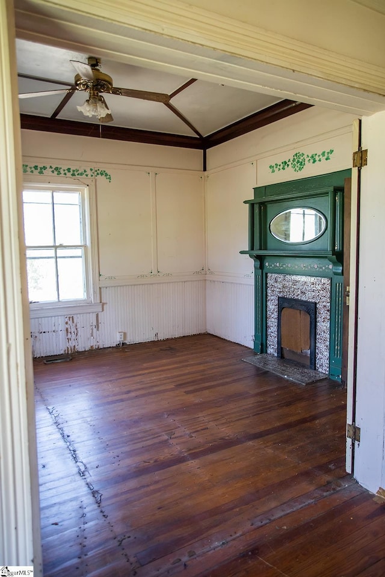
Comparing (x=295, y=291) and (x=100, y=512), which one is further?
(x=295, y=291)

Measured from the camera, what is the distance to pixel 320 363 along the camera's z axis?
4.11 m

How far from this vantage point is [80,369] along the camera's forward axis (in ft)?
14.6

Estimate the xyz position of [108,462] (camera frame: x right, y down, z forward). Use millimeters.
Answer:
(-577, 1197, 2516)

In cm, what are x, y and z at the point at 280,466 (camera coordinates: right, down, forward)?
(58, 118, 242)

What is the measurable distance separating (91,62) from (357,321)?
2.68m

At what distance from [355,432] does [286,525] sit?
2.27ft

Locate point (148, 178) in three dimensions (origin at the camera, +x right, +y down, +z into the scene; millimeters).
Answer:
(-659, -1636, 5457)

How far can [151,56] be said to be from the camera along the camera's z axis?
1.31 meters

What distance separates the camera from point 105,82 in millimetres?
2801

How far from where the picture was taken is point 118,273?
5.36 metres

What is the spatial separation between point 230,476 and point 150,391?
1.56 metres

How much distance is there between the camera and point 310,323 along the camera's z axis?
166 inches

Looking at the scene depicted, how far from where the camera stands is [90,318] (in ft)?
17.1

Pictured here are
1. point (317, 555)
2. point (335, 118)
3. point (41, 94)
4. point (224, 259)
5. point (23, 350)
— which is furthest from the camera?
point (224, 259)

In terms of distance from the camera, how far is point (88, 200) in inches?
200

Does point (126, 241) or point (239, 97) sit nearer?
point (239, 97)

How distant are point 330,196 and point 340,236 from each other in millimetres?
421

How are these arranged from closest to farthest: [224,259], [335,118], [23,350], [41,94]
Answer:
[23,350], [41,94], [335,118], [224,259]

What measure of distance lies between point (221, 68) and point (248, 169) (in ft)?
12.1

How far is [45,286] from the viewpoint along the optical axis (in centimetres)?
493

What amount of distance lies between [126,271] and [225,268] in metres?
1.49

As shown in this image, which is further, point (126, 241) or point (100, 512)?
point (126, 241)
